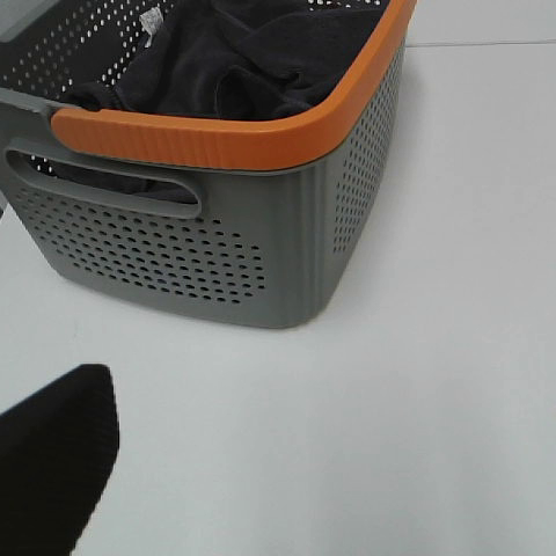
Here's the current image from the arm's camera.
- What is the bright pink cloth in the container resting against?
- The cloth in the container is dark, close to black, not bright pink.
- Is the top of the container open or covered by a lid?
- open, with no lid
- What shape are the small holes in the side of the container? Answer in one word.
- round
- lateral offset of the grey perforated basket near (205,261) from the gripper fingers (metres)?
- Left: 0.083 metres
